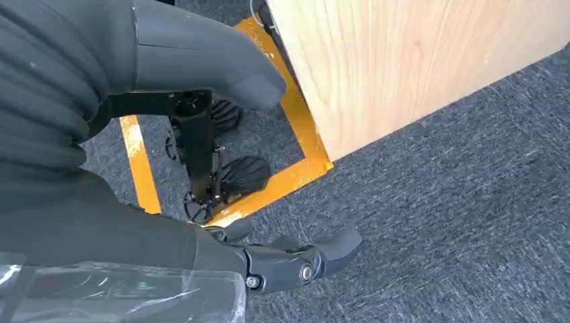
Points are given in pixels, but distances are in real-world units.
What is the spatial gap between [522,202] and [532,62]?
373 mm

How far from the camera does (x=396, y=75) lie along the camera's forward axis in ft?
1.724

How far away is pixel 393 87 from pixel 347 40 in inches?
8.23

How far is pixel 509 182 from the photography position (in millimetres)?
675

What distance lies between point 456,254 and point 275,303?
1.442ft

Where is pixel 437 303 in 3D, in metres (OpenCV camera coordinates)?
(0.334, 0.306, 0.633)

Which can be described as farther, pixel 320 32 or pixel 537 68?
pixel 537 68

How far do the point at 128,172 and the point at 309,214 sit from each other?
0.652 meters

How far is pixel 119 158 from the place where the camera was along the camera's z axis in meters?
1.021

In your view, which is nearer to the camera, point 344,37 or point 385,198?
point 344,37

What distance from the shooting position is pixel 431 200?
2.314 ft

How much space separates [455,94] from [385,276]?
48.1cm

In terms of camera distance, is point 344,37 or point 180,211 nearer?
point 344,37

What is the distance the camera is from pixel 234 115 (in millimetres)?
908

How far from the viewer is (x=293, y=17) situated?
1.075 ft

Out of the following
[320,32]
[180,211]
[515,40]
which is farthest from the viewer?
[180,211]

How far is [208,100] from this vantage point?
0.437m

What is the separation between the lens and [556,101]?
2.329ft

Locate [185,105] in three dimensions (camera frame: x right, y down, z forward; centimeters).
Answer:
(-14.4, -8.4, 42.1)

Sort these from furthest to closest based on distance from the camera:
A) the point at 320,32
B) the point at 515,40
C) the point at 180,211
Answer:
the point at 180,211, the point at 515,40, the point at 320,32

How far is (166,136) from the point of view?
100.7 cm

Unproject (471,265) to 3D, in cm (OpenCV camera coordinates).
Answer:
(41.4, 22.6, 63.9)

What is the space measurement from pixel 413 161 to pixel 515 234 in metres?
0.268
